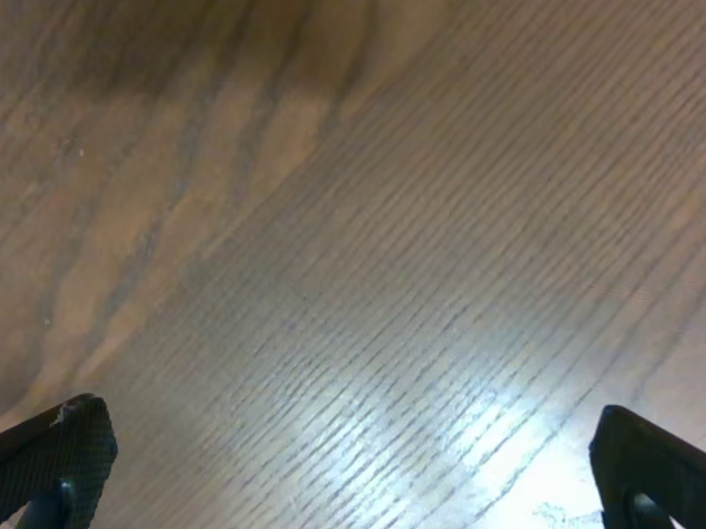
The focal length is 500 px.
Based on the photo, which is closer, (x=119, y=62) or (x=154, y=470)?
(x=119, y=62)

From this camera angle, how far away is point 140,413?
0.685ft

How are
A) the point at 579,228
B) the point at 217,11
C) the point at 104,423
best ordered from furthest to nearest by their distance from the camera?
the point at 579,228
the point at 217,11
the point at 104,423

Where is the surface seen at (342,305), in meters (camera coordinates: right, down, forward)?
(-0.004, 0.016, 0.201)

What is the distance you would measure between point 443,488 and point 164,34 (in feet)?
0.703

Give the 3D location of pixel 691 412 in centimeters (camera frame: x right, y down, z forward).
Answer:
(14.5, 6.3, 21.6)

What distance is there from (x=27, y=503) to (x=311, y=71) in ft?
0.511

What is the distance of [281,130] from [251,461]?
0.454 feet

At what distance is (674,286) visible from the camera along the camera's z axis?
0.669 ft

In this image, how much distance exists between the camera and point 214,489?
8.53 inches

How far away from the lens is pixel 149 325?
0.201m

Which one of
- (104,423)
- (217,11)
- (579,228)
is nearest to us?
(104,423)

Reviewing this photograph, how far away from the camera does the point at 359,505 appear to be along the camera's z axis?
22.0 centimetres

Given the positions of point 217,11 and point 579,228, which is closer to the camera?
point 217,11

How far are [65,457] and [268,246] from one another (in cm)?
12.2

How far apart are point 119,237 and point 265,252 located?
0.186 ft

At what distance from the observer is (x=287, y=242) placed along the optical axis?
7.70 inches

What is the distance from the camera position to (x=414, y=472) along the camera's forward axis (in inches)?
8.58

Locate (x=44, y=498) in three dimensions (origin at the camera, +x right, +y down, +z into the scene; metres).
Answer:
(-0.051, 0.039, 0.082)

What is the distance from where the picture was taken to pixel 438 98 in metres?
0.186

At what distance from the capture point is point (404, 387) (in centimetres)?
20.9

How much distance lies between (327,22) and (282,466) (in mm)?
179
